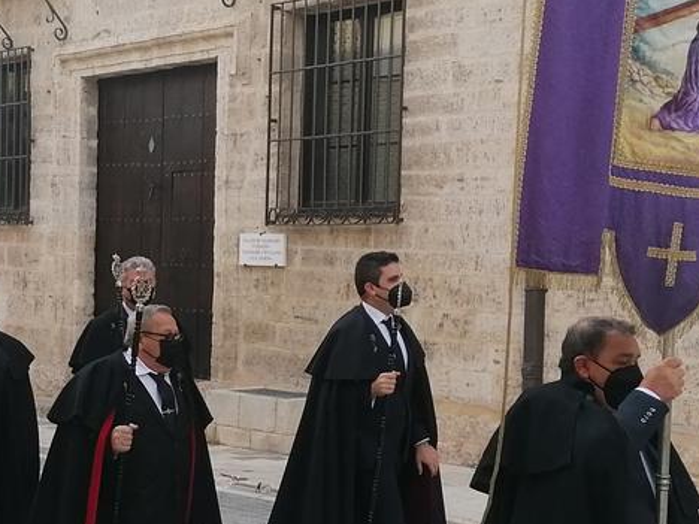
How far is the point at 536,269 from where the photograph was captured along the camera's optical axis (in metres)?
4.39

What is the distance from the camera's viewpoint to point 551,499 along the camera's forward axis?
12.5 feet

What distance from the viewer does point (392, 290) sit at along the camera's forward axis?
21.9 ft

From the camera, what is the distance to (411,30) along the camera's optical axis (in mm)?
12723

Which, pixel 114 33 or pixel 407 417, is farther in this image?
pixel 114 33

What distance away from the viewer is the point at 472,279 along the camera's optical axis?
12.2 m

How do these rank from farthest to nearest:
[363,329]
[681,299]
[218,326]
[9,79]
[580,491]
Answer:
[9,79], [218,326], [363,329], [681,299], [580,491]

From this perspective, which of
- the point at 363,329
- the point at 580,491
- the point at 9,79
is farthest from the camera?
the point at 9,79

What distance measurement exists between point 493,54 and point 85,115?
5.96m

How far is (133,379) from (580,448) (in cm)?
239

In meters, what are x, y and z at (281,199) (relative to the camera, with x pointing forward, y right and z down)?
(13.89, -0.68, -0.62)

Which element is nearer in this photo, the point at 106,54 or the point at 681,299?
the point at 681,299

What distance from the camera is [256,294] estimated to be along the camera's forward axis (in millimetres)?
14084

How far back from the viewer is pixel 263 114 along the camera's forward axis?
1397 cm

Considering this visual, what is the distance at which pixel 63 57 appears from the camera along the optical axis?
53.6 feet

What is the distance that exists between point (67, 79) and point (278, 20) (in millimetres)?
3582

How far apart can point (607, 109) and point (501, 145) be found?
7468mm

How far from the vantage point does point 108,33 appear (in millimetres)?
15795

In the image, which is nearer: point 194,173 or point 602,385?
point 602,385

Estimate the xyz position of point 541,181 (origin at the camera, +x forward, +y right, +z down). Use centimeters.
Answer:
(441, 60, -25)

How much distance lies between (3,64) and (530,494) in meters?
14.6

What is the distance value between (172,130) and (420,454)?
31.2ft

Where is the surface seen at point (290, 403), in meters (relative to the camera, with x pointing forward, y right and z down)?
(13.05, -0.55, 1.33)
